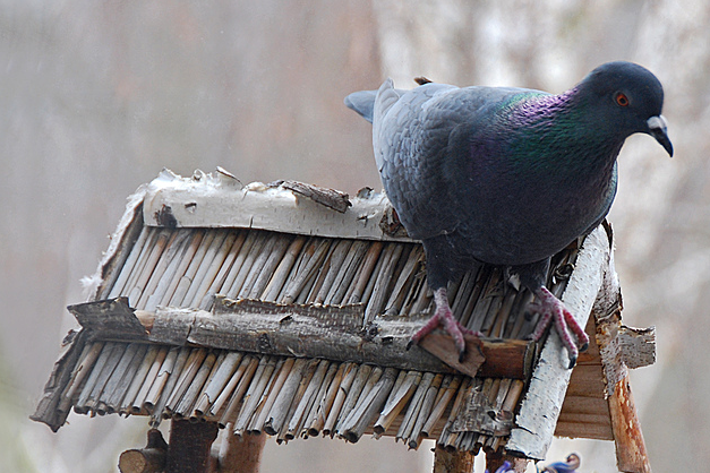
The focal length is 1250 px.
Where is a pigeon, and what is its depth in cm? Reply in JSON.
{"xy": [507, 177], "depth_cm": 82.2}
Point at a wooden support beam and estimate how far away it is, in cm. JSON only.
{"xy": [296, 334], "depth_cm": 86.1}
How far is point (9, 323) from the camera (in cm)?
97.3
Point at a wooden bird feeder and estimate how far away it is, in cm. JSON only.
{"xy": [322, 364], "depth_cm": 85.7}
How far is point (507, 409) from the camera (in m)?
0.80
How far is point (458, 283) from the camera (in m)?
0.89
